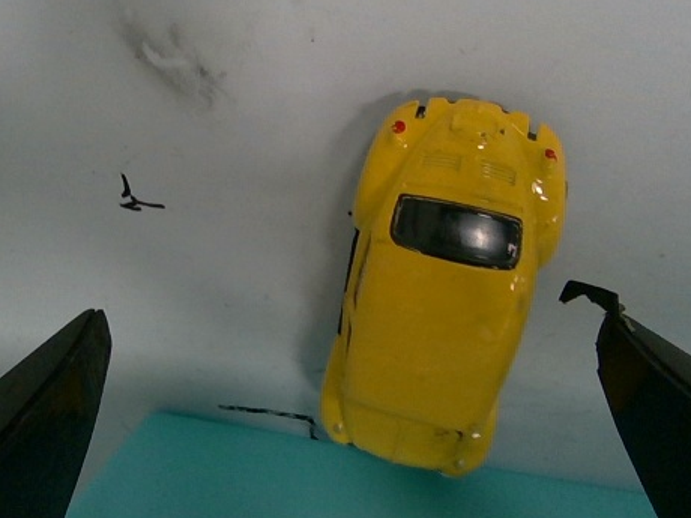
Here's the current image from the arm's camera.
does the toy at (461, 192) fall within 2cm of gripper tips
no
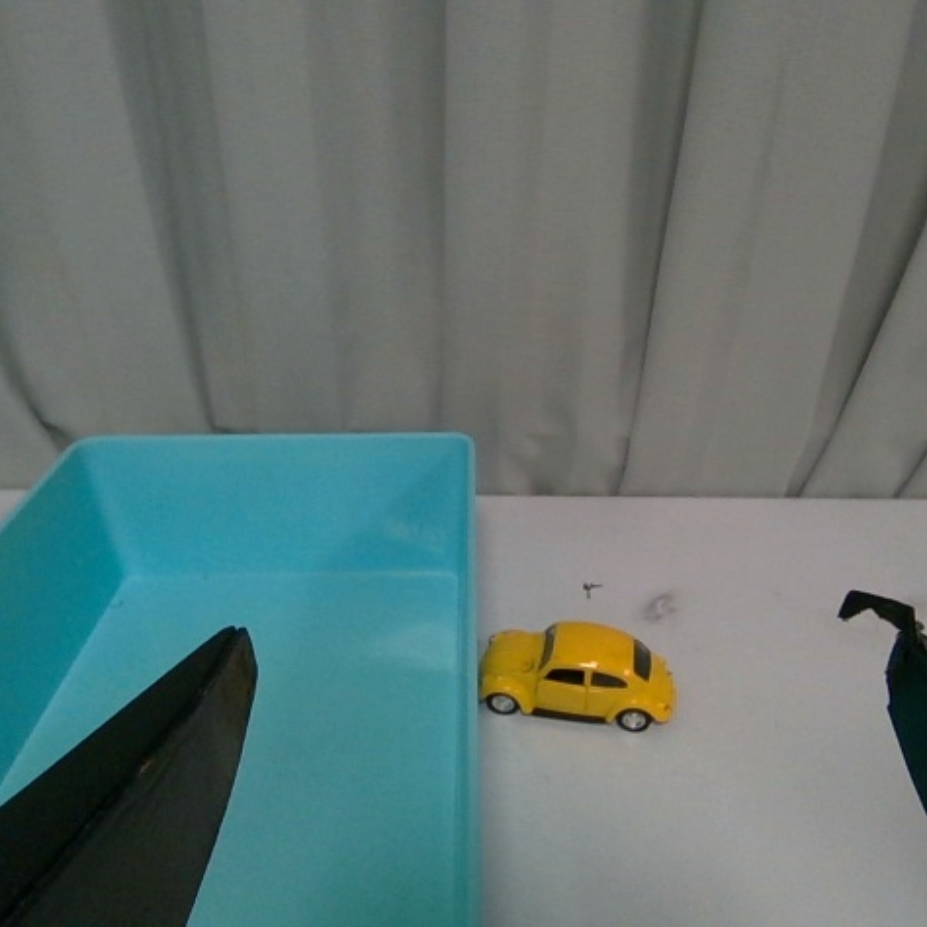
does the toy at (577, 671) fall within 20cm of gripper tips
no
